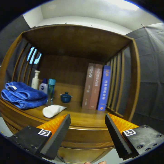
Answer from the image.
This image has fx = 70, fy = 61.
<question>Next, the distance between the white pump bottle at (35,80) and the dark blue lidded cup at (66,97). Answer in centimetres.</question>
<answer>22.3 centimetres.</answer>
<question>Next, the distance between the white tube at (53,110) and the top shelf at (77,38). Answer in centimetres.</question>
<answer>35.7 centimetres.</answer>
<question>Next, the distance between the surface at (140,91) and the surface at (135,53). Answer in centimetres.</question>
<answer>62.0 centimetres.</answer>
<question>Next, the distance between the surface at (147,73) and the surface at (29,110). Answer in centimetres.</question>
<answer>96.0 centimetres.</answer>
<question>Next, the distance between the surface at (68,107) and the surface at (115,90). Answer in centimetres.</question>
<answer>24.4 centimetres.</answer>
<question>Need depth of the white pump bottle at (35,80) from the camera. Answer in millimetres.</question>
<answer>393 millimetres.</answer>
